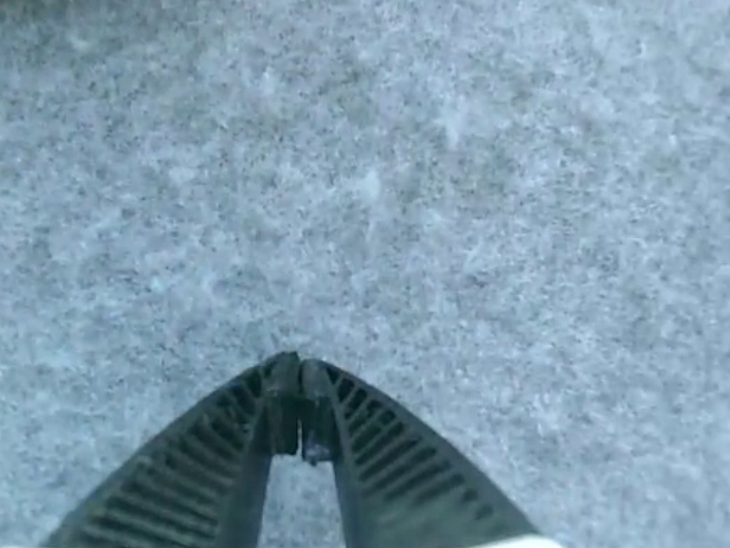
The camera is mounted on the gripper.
Input: Estimate the camera's range to the surface at (x=725, y=448). Report lengths in inches. Answer in a sentence.
Output: That's 5.3 inches.
Input: What's the depth to the surface at (x=18, y=522)? Report lengths in inches. Tell me briefly.
Output: Depth: 5.7 inches.
Input: how far is it the surface at (x=720, y=143) to the surface at (x=11, y=246)
Report lengths in inches. Answer in a sentence.
Output: It comes to 6.6 inches.
